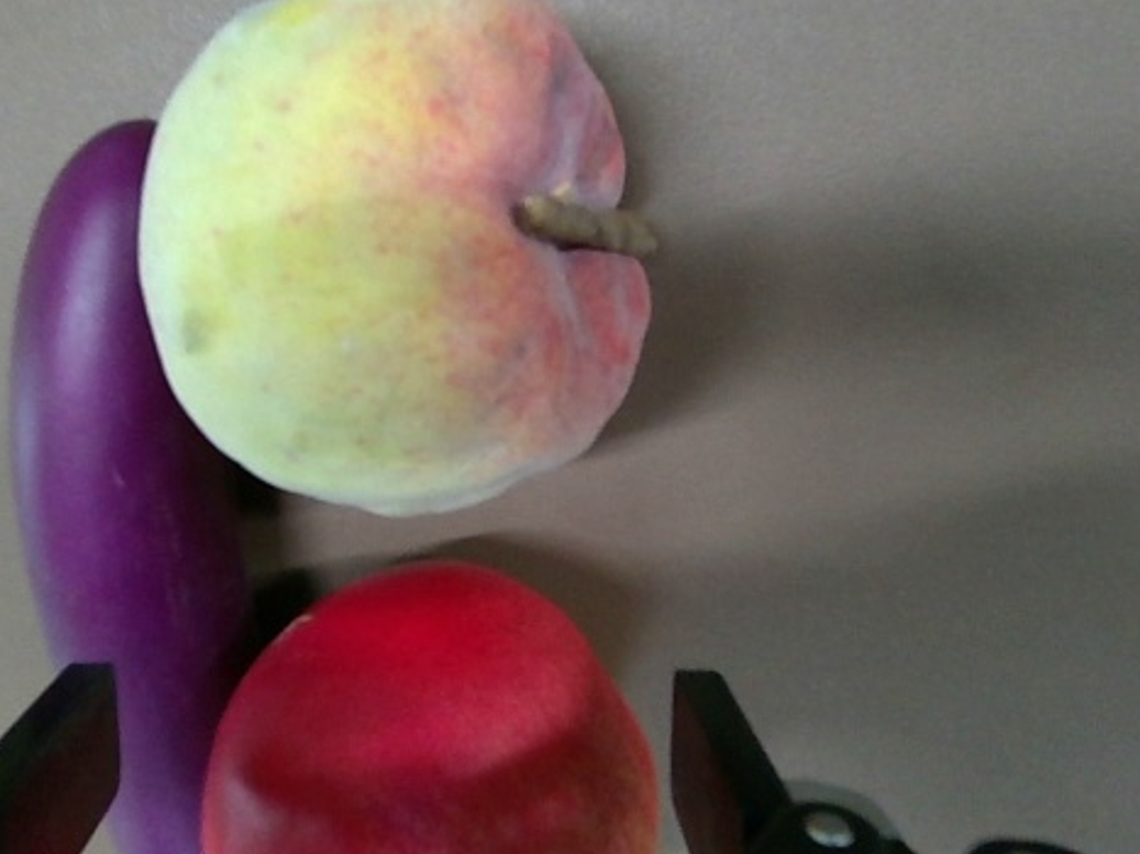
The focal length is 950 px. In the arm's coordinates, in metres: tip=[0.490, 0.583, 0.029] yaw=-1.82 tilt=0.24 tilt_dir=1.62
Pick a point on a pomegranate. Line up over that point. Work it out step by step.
Pomegranate: pixel (438, 747)
Spot straight below the gripper: (402, 691)
Error right in the image ~ 0.013 m
Error up in the image ~ 0.007 m, after correcting for the viewing angle (in raw pixels, the point is below the landing spot)
Image right, in the arm's axes = (cos(yaw), sin(yaw)) = (cos(-1.82), sin(-1.82)) = (-0.247, -0.969)
Image up, in the arm's axes = (-sin(yaw), cos(yaw)) = (0.969, -0.247)
Move = error right * image right + error up * image up = 0.013 * (-0.247, -0.969) + 0.007 * (0.969, -0.247) = (0.004, -0.014) m
Goal = tip + move = (0.490, 0.583) + (0.004, -0.014) = (0.494, 0.569) m
Length of the move = sqrt(0.004**2 + (-0.014)**2) = 0.015 m
Already lined up (within 0.02 m)? 0.015 < 0.02, so yes
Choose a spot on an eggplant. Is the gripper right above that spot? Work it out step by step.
Eggplant: pixel (113, 494)
Spot straight below the gripper: (402, 691)
Error right in the image ~ -0.050 m
Error up in the image ~ 0.035 m
Image right, in the arm's axes = (cos(yaw), sin(yaw)) = (cos(-1.82), sin(-1.82)) = (-0.247, -0.969)
Image up, in the arm's axes = (-sin(yaw), cos(yaw)) = (0.969, -0.247)
Move = error right * image right + error up * image up = -0.050 * (-0.247, -0.969) + 0.035 * (0.969, -0.247) = (0.046, 0.040) m
Goal = tip + move = (0.490, 0.583) + (0.046, 0.040) = (0.536, 0.623) m
Length of the move = sqrt(0.046**2 + 0.040**2) = 0.061 m
Lined up (within 0.02 m)? 0.061 >= 0.02, so no
